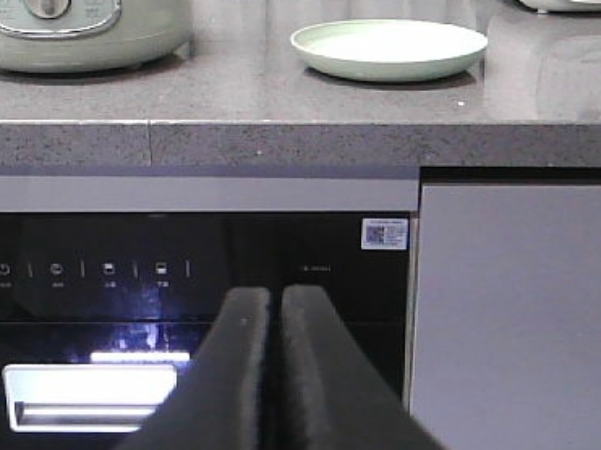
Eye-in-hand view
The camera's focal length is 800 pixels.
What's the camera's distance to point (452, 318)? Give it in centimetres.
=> It's about 74.7cm away.
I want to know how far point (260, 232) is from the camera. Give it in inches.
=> Close to 28.0in.
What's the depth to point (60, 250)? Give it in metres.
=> About 0.718m.
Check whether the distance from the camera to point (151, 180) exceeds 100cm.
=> No
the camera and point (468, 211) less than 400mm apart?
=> No
